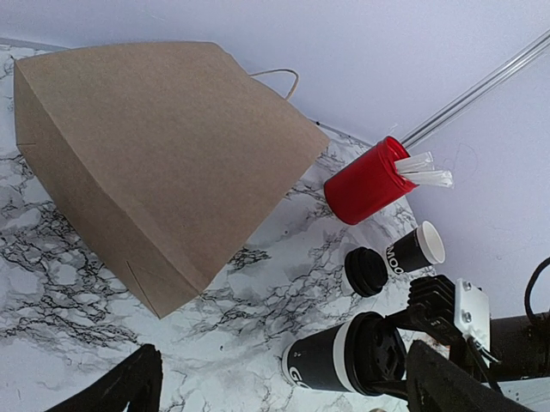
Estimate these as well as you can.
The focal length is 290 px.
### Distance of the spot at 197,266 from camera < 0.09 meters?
no

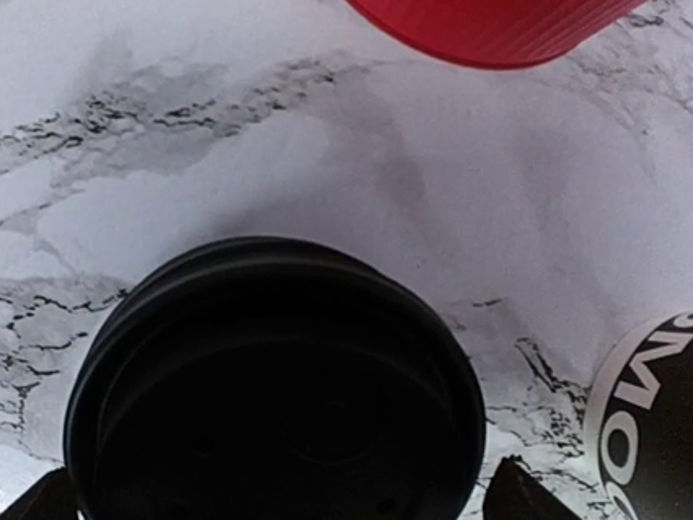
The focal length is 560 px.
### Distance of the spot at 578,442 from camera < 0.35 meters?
yes

